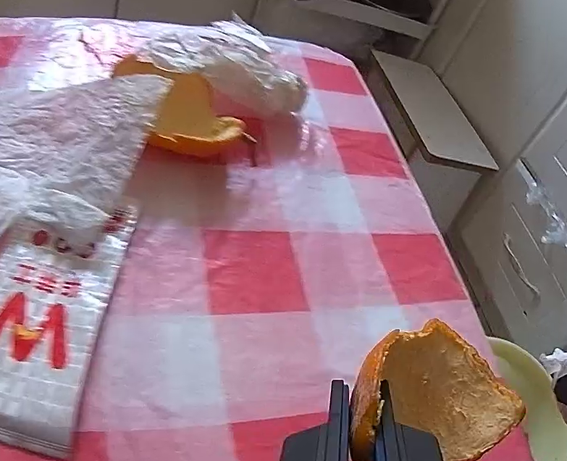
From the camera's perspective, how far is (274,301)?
0.234 metres

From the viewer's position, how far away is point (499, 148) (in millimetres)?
784

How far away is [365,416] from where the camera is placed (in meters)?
0.104

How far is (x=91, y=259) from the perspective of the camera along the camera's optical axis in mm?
216

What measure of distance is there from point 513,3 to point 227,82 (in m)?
0.740

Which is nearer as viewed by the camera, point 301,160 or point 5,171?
point 5,171

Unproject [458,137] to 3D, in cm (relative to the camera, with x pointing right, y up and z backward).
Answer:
(32.5, 18.3, -78.7)

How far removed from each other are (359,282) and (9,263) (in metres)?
0.197

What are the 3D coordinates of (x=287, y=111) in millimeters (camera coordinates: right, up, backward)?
(2, 91, -332)

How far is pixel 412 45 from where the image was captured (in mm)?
1013

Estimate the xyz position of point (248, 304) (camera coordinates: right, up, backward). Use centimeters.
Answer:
(-1.8, -3.8, -22.9)

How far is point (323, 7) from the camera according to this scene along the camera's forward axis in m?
0.860

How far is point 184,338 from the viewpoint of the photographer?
206 mm

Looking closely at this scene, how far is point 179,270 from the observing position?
231 millimetres

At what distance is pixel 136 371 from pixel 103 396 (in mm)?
20

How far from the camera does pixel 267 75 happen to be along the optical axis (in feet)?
1.036

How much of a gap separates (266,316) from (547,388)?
0.433m

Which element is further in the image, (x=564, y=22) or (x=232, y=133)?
(x=564, y=22)

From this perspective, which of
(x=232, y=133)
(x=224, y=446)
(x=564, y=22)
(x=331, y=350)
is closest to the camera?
(x=224, y=446)

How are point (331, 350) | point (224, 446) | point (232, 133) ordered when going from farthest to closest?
point (232, 133) → point (331, 350) → point (224, 446)

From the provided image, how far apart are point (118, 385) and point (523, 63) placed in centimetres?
84.3

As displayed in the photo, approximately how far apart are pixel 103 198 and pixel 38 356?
0.298 ft

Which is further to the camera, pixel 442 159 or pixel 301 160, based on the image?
pixel 442 159
